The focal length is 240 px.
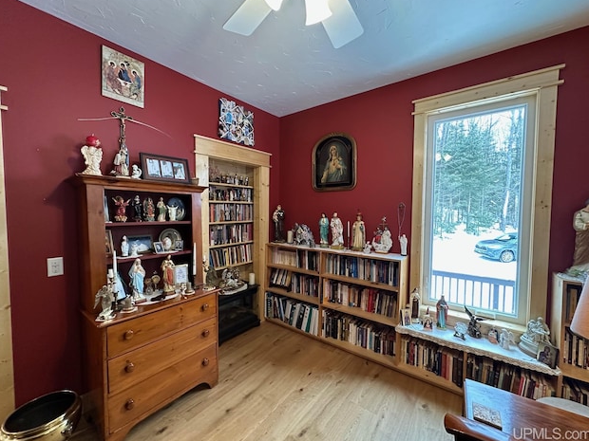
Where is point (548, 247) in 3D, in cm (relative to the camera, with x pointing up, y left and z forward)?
(-19, -183, 175)

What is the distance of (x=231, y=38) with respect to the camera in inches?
68.1

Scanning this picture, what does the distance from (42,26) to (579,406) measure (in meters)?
3.86

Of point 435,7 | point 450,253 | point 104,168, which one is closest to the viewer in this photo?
point 435,7

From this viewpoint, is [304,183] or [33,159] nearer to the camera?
[33,159]

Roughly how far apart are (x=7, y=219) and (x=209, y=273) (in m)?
1.39

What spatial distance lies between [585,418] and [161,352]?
219cm

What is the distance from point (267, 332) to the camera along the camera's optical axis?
2811 mm

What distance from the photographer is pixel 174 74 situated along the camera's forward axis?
2.15 metres

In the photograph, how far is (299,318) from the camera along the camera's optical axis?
2.81 metres

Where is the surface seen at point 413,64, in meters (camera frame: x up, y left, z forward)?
(1.33, -1.02, 2.07)

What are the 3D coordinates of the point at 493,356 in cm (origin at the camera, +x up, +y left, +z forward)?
(-95, -139, 169)

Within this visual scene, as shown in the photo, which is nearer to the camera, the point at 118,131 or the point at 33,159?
the point at 33,159

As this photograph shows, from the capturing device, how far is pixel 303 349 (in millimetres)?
2494

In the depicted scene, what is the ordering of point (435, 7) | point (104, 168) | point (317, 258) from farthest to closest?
point (317, 258)
point (104, 168)
point (435, 7)

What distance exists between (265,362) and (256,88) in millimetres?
2702

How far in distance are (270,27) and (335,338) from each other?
110 inches

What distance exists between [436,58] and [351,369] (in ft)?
9.07

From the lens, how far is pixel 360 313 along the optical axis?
2.40 metres

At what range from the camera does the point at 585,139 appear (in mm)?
1643

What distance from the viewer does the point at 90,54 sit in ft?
5.53

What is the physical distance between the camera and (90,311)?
4.93 ft

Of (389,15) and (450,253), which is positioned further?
(450,253)
